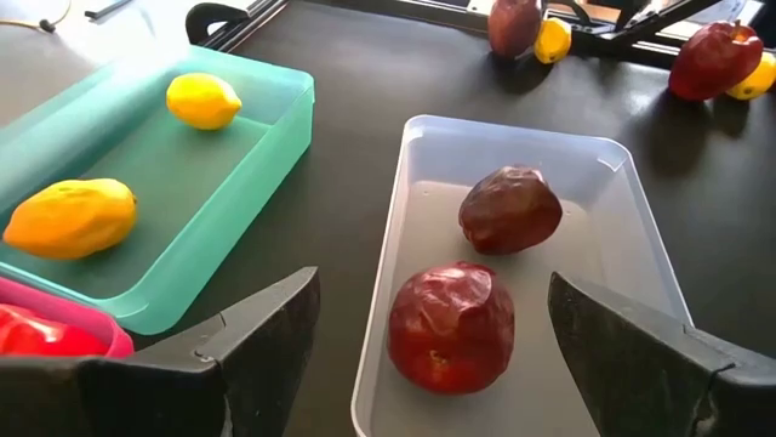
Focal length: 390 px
The red pepper @ (33, 335) lands on which side, right or left, if the image is flipped top-to-bottom? left
Ranking the objects by how close they appear to the image's bottom edge, closest first, does the yellow lemon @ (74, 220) rank above the red pepper @ (33, 335)? no
Which side of the yellow lemon do I nudge, left or right, so it ends up closer to the middle of the image? left
